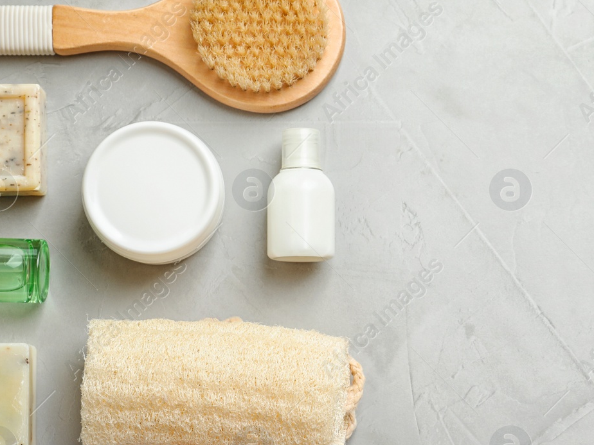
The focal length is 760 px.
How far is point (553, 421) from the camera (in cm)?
42.9
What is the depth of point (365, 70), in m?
0.44
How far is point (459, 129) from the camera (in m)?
0.43
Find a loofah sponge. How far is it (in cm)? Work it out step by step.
Pixel: (219, 389)
Edge pixels: (83, 381), (359, 397)
Apparent size = √((359 - 83)² + (397 - 381)²) = 276 px
True size ≈ 13.9 cm
Depth = focal length × true size / apparent size = 760 × 13.9 / 276 = 38.3 cm
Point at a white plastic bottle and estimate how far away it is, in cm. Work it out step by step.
Pixel: (301, 202)
Edge pixels: (301, 128), (301, 261)
Apparent size = 261 - 128 = 133 px
True size ≈ 7.1 cm
Depth = focal length × true size / apparent size = 760 × 7.1 / 133 = 40.6 cm
